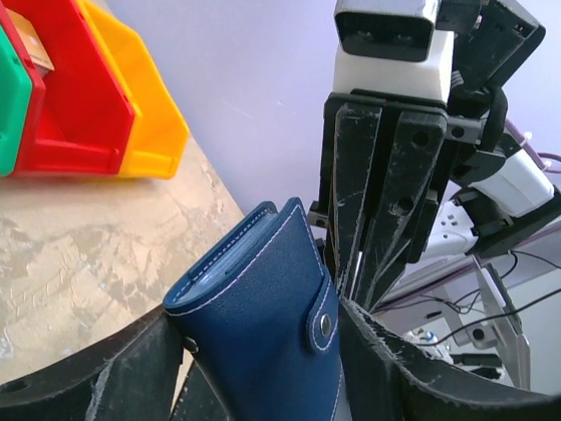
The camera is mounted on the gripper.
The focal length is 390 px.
| left/right shift for the card holder near <266, 342> | right: 0.1 inches |
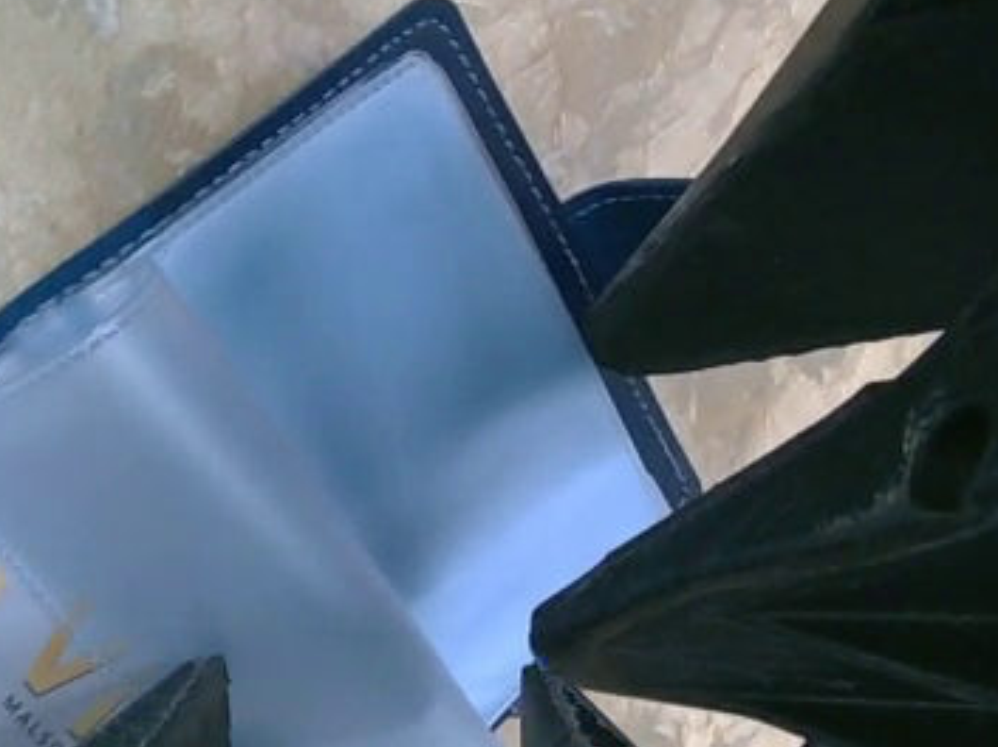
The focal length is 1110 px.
| left/right shift for the loose sleeve leaf near <244, 581> | left: 0.7 inches |
